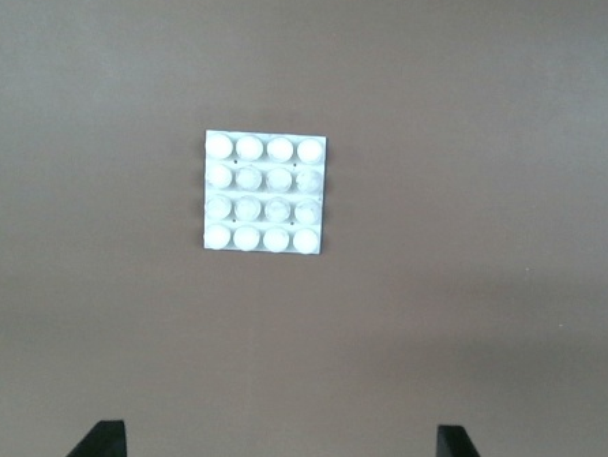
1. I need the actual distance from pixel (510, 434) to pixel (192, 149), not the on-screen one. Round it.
Roughly 49cm
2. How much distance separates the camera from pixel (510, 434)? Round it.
Roughly 60cm
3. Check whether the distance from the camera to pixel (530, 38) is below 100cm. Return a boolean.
True
